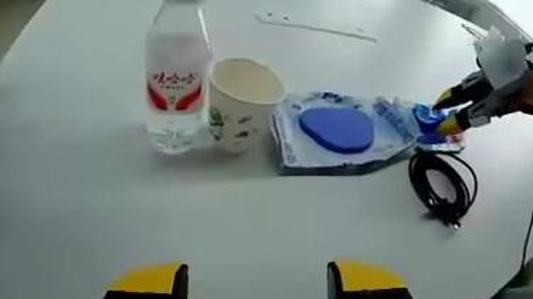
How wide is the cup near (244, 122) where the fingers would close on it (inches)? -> About 2.4 in across.
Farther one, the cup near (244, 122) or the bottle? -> The cup is deeper.
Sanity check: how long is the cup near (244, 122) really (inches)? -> around 3.6 in
